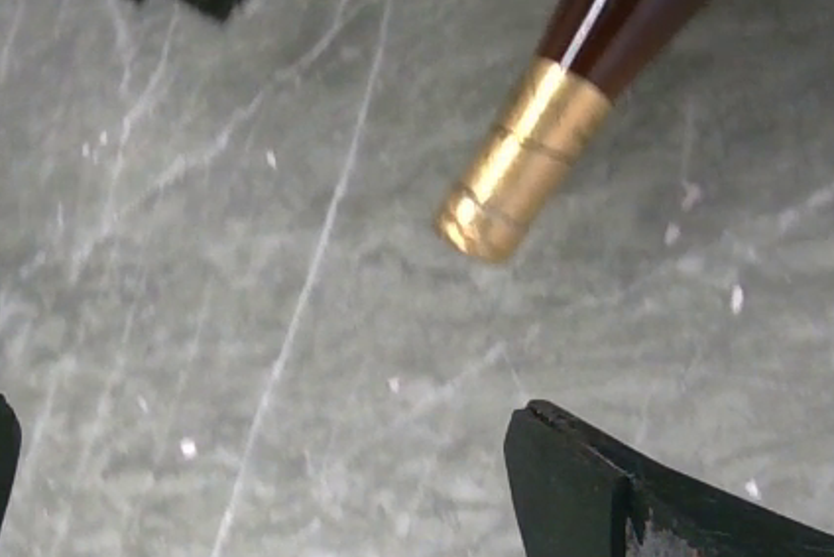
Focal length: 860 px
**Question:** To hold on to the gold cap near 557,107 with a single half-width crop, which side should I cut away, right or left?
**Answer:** left

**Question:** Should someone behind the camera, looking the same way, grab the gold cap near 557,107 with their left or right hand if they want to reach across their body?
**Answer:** left

